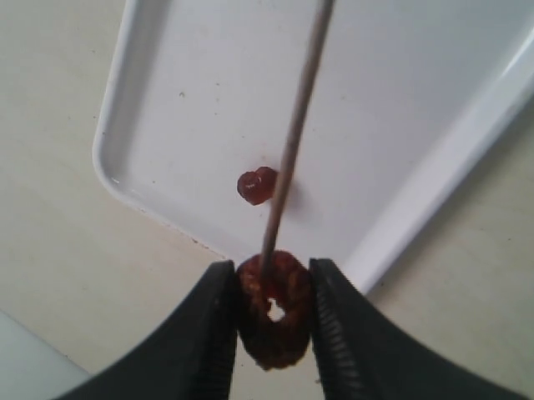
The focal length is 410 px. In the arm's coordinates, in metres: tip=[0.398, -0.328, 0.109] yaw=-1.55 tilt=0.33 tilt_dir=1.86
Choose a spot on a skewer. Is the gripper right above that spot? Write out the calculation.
Skewer: pixel (298, 125)
Going straight down, the gripper lands at: (271, 290)
Gap right in the image ~ -0.022 m, after correcting for the viewing angle (in raw pixels, the point is right of the landing spot)
Gap up in the image ~ 0.013 m
Image right, in the arm's axes = (cos(yaw), sin(yaw)) = (cos(-1.55), sin(-1.55)) = (0.021, -1.000)
Image up, in the arm's axes = (-sin(yaw), cos(yaw)) = (1.000, 0.021)
Move = gap right * image right + gap up * image up = -0.022 * (0.021, -1.000) + 0.013 * (1.000, 0.021) = (0.013, 0.022) m
Goal = tip + move = (0.398, -0.328) + (0.013, 0.022) = (0.411, -0.306) m
Distance to move = sqrt(0.013**2 + 0.022**2) = 0.026 m
Lined up (within 0.02 m)? 0.026 >= 0.02, so no
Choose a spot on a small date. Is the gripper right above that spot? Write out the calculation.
Small date: pixel (256, 186)
Going straight down, the gripper lands at: (271, 290)
Gap right in the image ~ -0.040 m
Gap up in the image ~ -0.019 m, after correcting for the viewing angle (in raw pixels, the point is above the landing spot)
Image right, in the arm's axes = (cos(yaw), sin(yaw)) = (cos(-1.55), sin(-1.55)) = (0.021, -1.000)
Image up, in the arm's axes = (-sin(yaw), cos(yaw)) = (1.000, 0.021)
Move = gap right * image right + gap up * image up = -0.040 * (0.021, -1.000) + (-0.019) * (1.000, 0.021) = (-0.020, 0.040) m
Goal = tip + move = (0.398, -0.328) + (-0.020, 0.040) = (0.378, -0.288) m
Distance to move = sqrt((-0.020)**2 + 0.040**2) = 0.045 m
Lined up (within 0.02 m)? 0.045 >= 0.02, so no
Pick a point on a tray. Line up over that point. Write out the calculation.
Tray: pixel (392, 100)
Going straight down, the gripper lands at: (271, 290)
Gap right in the image ~ 0.024 m
Gap up in the image ~ 0.030 m
Image right, in the arm's axes = (cos(yaw), sin(yaw)) = (cos(-1.55), sin(-1.55)) = (0.021, -1.000)
Image up, in the arm's axes = (-sin(yaw), cos(yaw)) = (1.000, 0.021)
Move = gap right * image right + gap up * image up = 0.024 * (0.021, -1.000) + 0.030 * (1.000, 0.021) = (0.031, -0.023) m
Goal = tip + move = (0.398, -0.328) + (0.031, -0.023) = (0.429, -0.351) m
Distance to move = sqrt(0.031**2 + (-0.023)**2) = 0.039 m
Lined up before moving (within 0.02 m)? 0.039 >= 0.02, so no
